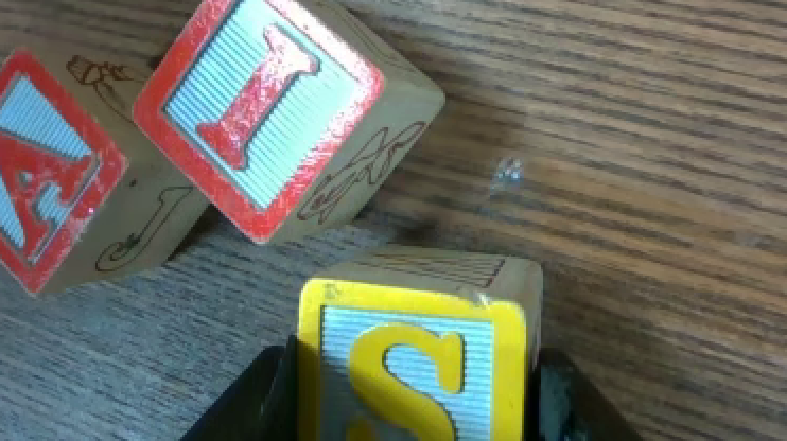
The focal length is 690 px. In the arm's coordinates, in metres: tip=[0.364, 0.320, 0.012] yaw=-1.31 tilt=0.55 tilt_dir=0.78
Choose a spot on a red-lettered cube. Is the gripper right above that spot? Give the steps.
Red-lettered cube: pixel (66, 191)
Spot straight below the gripper: (414, 382)
Gap right in the picture: about -0.053 m
Gap up in the picture: about 0.026 m
Picture right, in the arm's axes = (cos(yaw), sin(yaw)) = (cos(-1.31), sin(-1.31)) = (0.258, -0.966)
Picture up, in the arm's axes = (-sin(yaw), cos(yaw)) = (0.966, 0.258)
Move = gap right * picture right + gap up * picture up = -0.053 * (0.258, -0.966) + 0.026 * (0.966, 0.258) = (0.011, 0.058) m
Goal = tip + move = (0.364, 0.320) + (0.011, 0.058) = (0.375, 0.378) m
Distance to move = sqrt(0.011^2 + 0.058^2) = 0.059 m
Lined up (within 0.02 m)? 0.059 >= 0.02, so no
